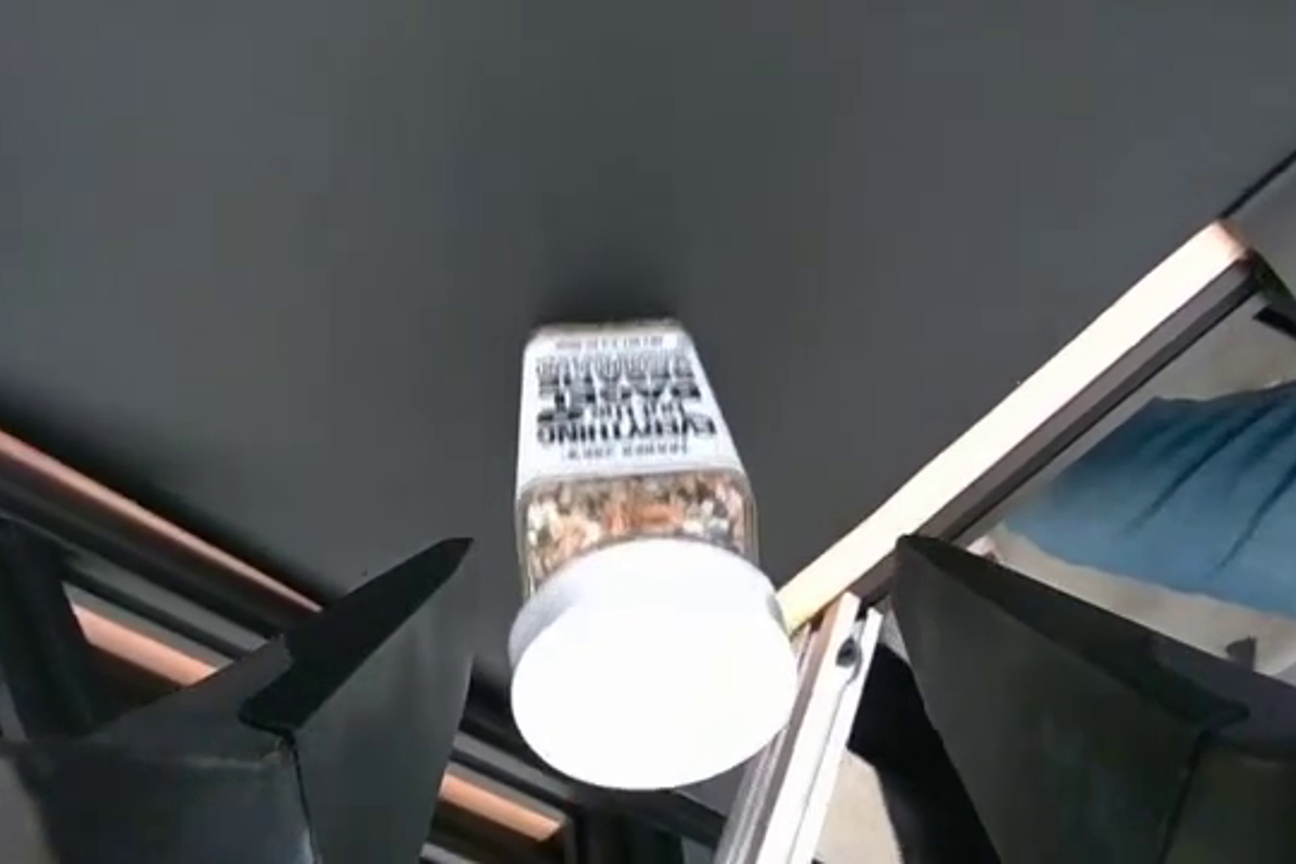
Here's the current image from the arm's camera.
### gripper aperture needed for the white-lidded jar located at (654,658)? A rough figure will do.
approximately 4 centimetres

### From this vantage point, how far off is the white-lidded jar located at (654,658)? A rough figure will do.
approximately 12 centimetres

